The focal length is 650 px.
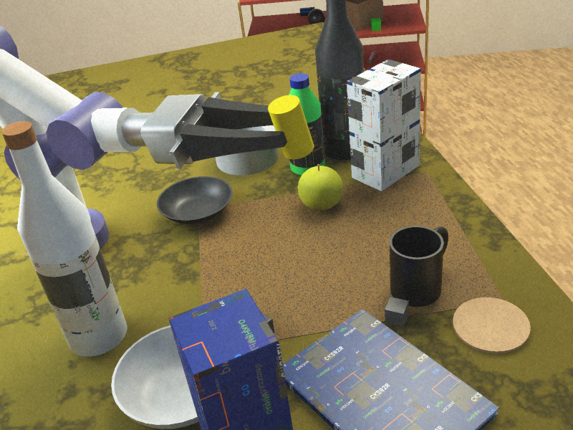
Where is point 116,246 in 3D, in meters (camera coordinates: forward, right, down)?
(0.989, -0.257, 0.048)

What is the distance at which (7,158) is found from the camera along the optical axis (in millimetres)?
890

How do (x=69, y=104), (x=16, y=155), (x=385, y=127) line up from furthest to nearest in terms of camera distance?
(x=385, y=127)
(x=69, y=104)
(x=16, y=155)

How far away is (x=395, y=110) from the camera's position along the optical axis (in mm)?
973

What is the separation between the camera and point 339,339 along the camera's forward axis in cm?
77.7

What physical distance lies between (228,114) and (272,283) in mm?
248

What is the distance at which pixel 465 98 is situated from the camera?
2.783 metres

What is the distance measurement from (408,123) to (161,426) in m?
0.584

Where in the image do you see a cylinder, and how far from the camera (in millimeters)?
(291, 126), 693 millimeters

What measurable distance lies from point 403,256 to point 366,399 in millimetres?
177

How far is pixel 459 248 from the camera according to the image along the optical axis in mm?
902

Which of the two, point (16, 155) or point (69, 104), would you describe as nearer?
point (16, 155)

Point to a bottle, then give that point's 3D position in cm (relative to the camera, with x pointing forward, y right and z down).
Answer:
(64, 251), at (71.8, -24.3, 4.0)

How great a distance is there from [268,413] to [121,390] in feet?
0.763

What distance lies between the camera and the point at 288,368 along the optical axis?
0.749m

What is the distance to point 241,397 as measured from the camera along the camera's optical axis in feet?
1.795

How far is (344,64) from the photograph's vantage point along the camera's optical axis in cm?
101.7

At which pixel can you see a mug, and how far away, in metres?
(417, 271), 0.787 metres

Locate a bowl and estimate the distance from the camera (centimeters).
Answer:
[195,199], 106.1 centimeters

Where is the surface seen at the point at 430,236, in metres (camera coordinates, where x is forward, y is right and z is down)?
(0.821, 0.181, 0.026)
